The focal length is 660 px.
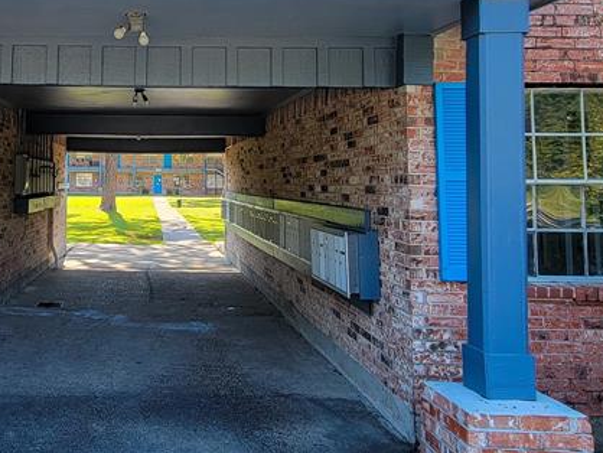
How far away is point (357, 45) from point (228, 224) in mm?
10900

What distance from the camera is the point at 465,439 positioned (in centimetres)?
384

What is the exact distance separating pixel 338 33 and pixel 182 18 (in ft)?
4.08

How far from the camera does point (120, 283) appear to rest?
38.1 feet

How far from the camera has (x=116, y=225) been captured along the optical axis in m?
26.4

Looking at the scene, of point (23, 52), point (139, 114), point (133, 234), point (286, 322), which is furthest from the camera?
point (133, 234)

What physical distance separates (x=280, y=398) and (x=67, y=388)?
1.81 metres

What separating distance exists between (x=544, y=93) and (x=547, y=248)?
1220 millimetres

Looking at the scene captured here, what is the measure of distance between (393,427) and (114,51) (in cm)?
349

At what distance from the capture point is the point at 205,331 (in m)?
8.16

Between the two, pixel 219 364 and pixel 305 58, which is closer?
pixel 305 58

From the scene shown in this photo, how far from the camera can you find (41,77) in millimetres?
4571

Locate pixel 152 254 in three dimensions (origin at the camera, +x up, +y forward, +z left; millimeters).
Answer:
(-709, 16568, 3780)

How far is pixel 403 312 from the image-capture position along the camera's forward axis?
547 centimetres

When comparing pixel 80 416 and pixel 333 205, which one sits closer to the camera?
pixel 80 416

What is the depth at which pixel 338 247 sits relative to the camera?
6196 millimetres

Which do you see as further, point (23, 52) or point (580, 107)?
point (580, 107)

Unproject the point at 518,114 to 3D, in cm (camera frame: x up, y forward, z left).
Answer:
(63, 392, -112)

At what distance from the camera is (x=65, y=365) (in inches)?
248

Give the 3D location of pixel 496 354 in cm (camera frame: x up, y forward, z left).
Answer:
(-63, 395, -95)

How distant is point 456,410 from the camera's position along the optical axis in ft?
12.8

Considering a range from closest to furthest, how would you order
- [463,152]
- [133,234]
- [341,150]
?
[463,152], [341,150], [133,234]

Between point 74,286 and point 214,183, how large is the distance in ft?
129
